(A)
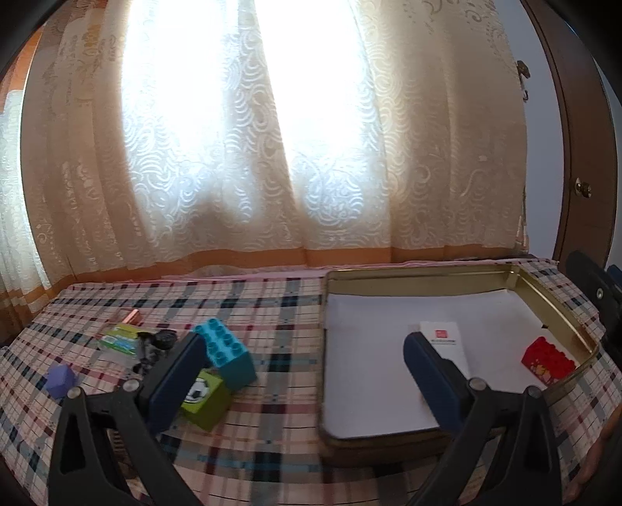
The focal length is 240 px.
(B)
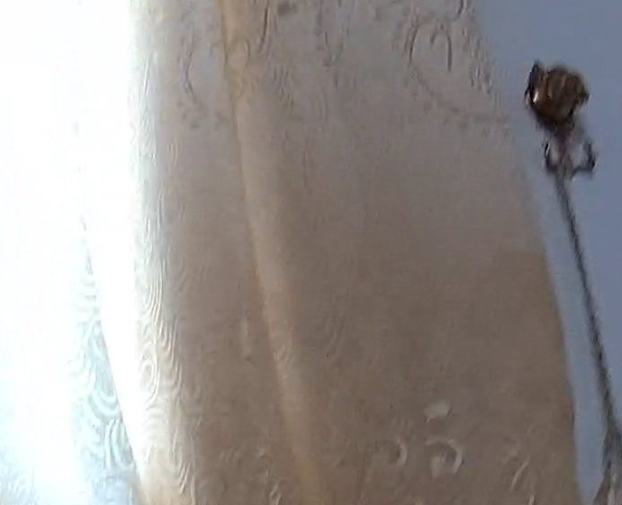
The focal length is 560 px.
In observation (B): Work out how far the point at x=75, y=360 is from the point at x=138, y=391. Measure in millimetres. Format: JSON {"result_mm": 54}
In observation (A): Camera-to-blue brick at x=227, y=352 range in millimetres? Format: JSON {"result_mm": 183}
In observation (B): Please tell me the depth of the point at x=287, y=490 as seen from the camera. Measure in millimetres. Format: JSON {"result_mm": 352}
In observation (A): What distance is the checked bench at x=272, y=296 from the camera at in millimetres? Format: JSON {"result_mm": 330}
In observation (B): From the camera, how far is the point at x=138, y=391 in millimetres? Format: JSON {"result_mm": 387}
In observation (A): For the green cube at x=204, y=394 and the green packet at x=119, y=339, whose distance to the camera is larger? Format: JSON {"result": "green packet"}
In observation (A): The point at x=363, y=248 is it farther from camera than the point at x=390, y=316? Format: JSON {"result": true}
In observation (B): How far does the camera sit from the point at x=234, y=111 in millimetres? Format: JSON {"result_mm": 411}
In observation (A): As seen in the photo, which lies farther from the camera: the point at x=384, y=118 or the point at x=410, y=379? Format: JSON {"result": "point at x=384, y=118"}
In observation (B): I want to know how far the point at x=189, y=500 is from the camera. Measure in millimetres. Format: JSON {"result_mm": 359}
